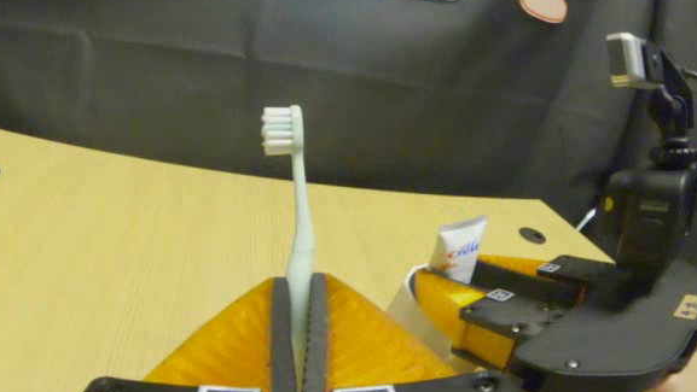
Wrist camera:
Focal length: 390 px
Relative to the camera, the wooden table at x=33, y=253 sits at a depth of 315 mm.
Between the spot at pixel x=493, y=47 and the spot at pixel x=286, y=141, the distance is 715 mm.
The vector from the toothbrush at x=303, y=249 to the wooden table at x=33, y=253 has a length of 356 mm.
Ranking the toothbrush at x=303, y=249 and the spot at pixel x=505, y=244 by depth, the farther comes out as the spot at pixel x=505, y=244.
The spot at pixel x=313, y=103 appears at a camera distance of 741 mm.
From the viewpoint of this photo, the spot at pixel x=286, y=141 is 168 mm away.
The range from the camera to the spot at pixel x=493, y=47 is 716 mm.
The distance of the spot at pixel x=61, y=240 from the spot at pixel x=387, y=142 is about 638 mm.
